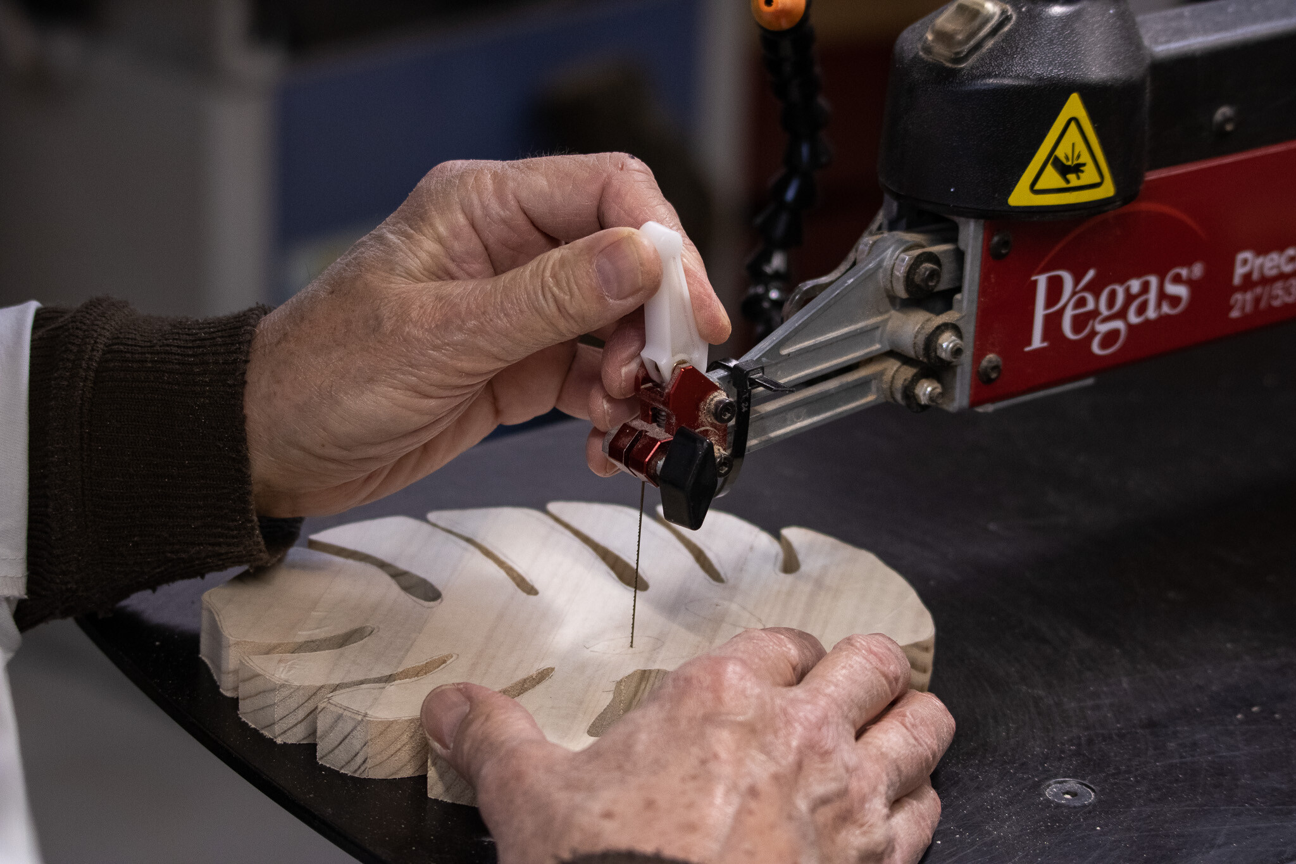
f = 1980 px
Query: From where this photo was taken, how far away is the saw blade? Measure in cm. Just the number.
Result: 62.3
Query: Check whether the distance from the camera to the wooden workpiece exceeds 100 centimeters. Answer yes or no.
Result: no
Query: Guess how far the white plastic tool is from the lens. Measure in cm. Just the number.
Result: 57.4
Query: Tell me the distance from the camera to the brown knit sweater sleeve located at (137, 456). Measure in cm. Just the number.
Result: 62.3
Query: Estimate the distance between the camera and the spot at pixel (403, 353). Measure in cm. Just the number.
Result: 61.1
Query: What distance is the spot at pixel (354, 371) from the camera at? Measure in cm. Just the number.
Result: 61.7
Query: Estimate the camera's range to the spot at pixel (645, 643). Measure in cm. Just the number.
Result: 61.5
